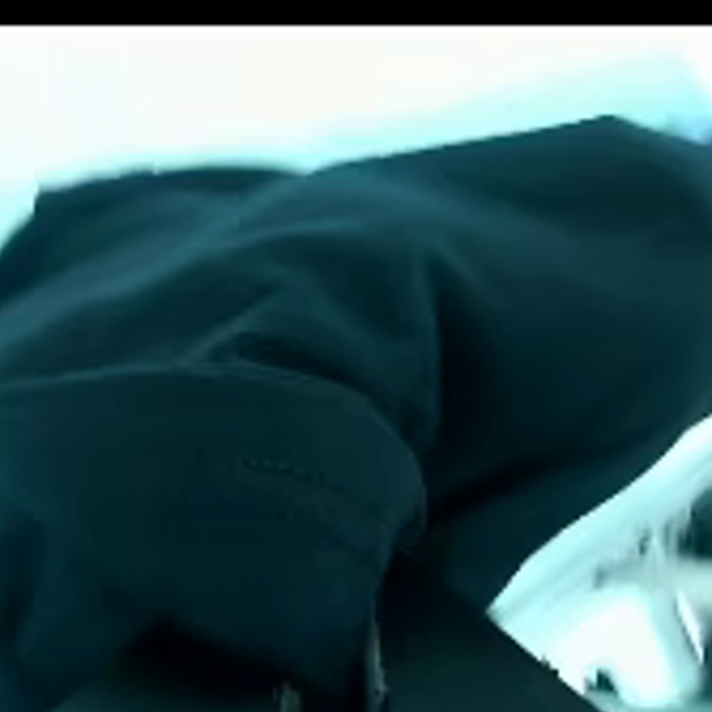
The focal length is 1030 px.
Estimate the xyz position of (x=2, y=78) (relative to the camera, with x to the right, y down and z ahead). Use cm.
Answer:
(-15.7, -12.3, 45.9)

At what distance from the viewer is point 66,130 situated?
0.469 m

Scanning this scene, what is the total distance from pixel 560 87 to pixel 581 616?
33.9 centimetres

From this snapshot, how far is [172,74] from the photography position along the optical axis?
511mm

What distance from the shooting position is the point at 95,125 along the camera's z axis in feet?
1.569

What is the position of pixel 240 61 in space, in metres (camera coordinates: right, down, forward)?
(-0.060, -0.153, 0.537)

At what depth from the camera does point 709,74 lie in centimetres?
78.0

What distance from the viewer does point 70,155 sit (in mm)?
467

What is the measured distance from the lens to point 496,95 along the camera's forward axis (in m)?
0.642

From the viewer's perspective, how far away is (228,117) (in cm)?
52.3

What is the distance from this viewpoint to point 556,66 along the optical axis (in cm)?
68.1

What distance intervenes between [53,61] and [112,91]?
0.030m

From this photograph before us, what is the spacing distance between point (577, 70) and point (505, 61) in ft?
0.218

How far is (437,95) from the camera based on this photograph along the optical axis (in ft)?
2.009

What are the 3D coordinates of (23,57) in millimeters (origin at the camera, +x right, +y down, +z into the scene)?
(-150, -135, 467)

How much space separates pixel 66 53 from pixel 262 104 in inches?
4.08

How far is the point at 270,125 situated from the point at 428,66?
5.05 inches

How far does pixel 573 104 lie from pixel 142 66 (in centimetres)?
30.5
